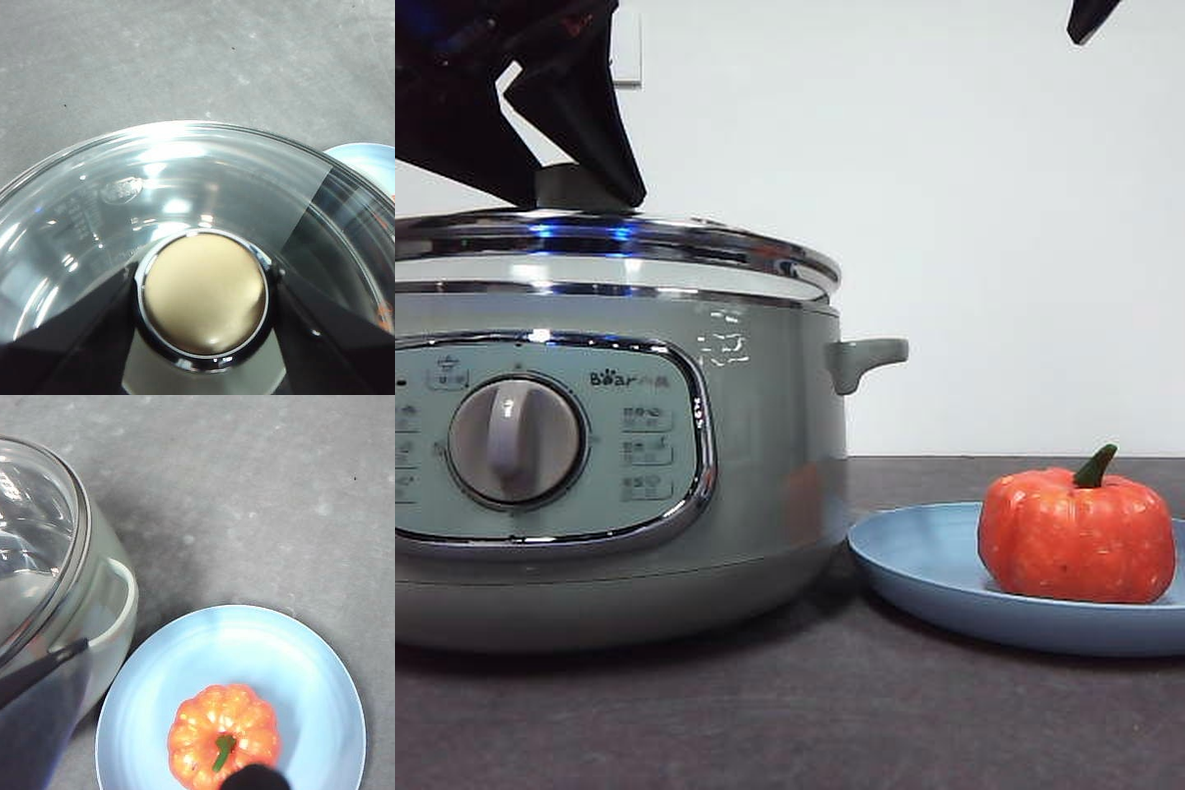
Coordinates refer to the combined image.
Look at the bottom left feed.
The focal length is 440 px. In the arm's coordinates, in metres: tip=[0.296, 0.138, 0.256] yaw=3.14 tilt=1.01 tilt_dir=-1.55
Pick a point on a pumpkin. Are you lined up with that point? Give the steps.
Pumpkin: at (220, 725)
Going straight down, the gripper lands at: (252, 779)
Offset right in the picture ≈ -0.022 m
Offset up in the picture ≈ 0.032 m
Picture right, in the arm's axes = (cos(yaw), sin(yaw)) = (cos(3.14), sin(3.14)) = (-1.000, 0.002)
Picture up, in the arm's axes = (-sin(yaw), cos(yaw)) = (-0.002, -1.000)
Move = offset right × picture right + offset up × picture up = -0.022 × (-1.000, 0.002) + 0.032 × (-0.002, -1.000) = (0.022, -0.032) m
Goal = tip + move = (0.296, 0.138) + (0.022, -0.032) = (0.318, 0.106) m
Length of the move = √(0.022² + (-0.032)²) = 0.039 m
Lined up (within 0.02 m)? 0.039 ≥ 0.02, so no
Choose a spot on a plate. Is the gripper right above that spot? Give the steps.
Plate: at (317, 694)
Going straight down, the gripper lands at: (252, 779)
Offset right in the picture ≈ 0.053 m
Offset up in the picture ≈ 0.070 m
Picture right, in the arm's axes = (cos(yaw), sin(yaw)) = (cos(3.14), sin(3.14)) = (-1.000, 0.002)
Picture up, in the arm's axes = (-sin(yaw), cos(yaw)) = (-0.002, -1.000)
Move = offset right × picture right + offset up × picture up = 0.053 × (-1.000, 0.002) + 0.070 × (-0.002, -1.000) = (-0.053, -0.070) m
Goal = tip + move = (0.296, 0.138) + (-0.053, -0.070) = (0.243, 0.068) m
Length of the move = √((-0.053)² + (-0.070)²) = 0.088 m
Lined up (within 0.02 m)? 0.088 ≥ 0.02, so no
